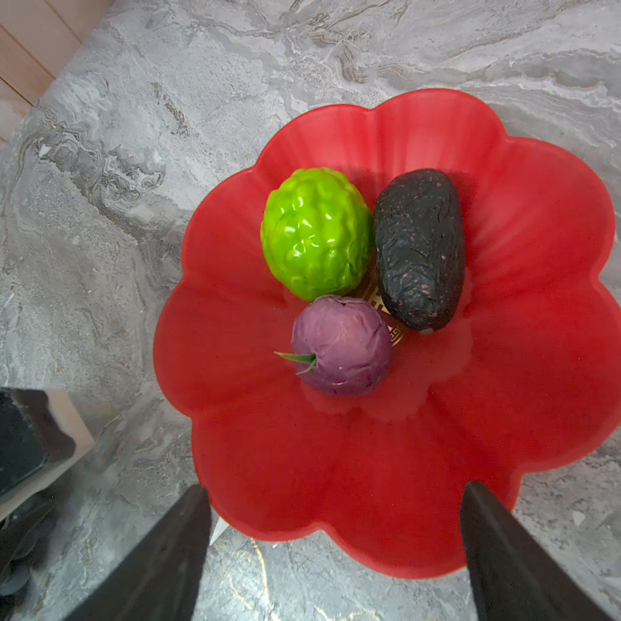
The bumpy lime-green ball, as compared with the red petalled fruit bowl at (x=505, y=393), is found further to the left in the image.
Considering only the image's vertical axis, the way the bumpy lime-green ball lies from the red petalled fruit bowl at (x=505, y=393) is up.
